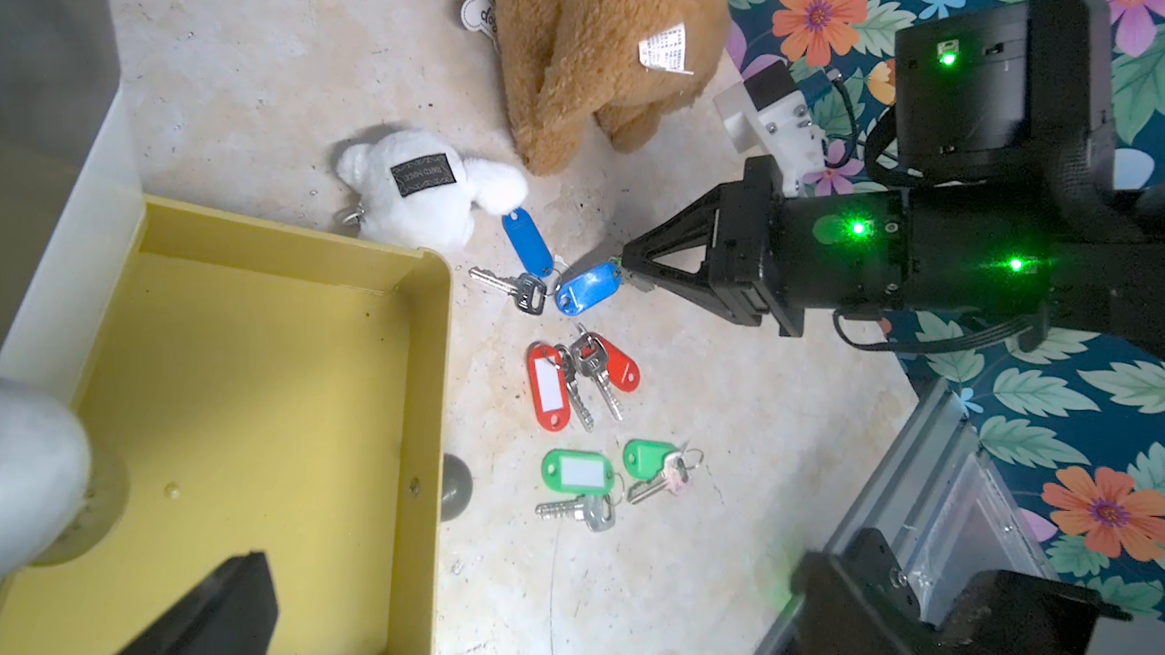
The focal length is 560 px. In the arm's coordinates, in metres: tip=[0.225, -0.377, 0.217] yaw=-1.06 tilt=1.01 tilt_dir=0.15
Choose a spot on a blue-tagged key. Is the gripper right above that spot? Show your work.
Blue-tagged key: at (522, 230)
Going straight down, the gripper lands at: (323, 562)
Offset right in the image ~ 0.093 m
Offset up in the image ~ 0.183 m
Image right, in the arm's axes = (cos(yaw), sin(yaw)) = (cos(-1.06), sin(-1.06)) = (0.489, -0.872)
Image up, in the arm's axes = (-sin(yaw), cos(yaw)) = (0.872, 0.489)
Move = offset right * image right + offset up * image up = 0.093 * (0.489, -0.872) + 0.183 * (0.872, 0.489) = (0.205, 0.008) m
Goal = tip + move = (0.225, -0.377) + (0.205, 0.008) = (0.430, -0.369) m
Distance to move = sqrt(0.205**2 + 0.008**2) = 0.205 m
Lined up (within 0.02 m)? 0.205 >= 0.02, so no
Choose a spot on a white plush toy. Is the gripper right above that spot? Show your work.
White plush toy: at (416, 185)
Going straight down, the gripper lands at: (323, 562)
Offset right in the image ~ 0.013 m
Offset up in the image ~ 0.170 m
Image right, in the arm's axes = (cos(yaw), sin(yaw)) = (cos(-1.06), sin(-1.06)) = (0.489, -0.872)
Image up, in the arm's axes = (-sin(yaw), cos(yaw)) = (0.872, 0.489)
Move = offset right * image right + offset up * image up = 0.013 * (0.489, -0.872) + 0.170 * (0.872, 0.489) = (0.155, 0.072) m
Goal = tip + move = (0.225, -0.377) + (0.155, 0.072) = (0.380, -0.305) m
Distance to move = sqrt(0.155**2 + 0.072**2) = 0.171 m
Lined up (within 0.02 m)? 0.171 >= 0.02, so no
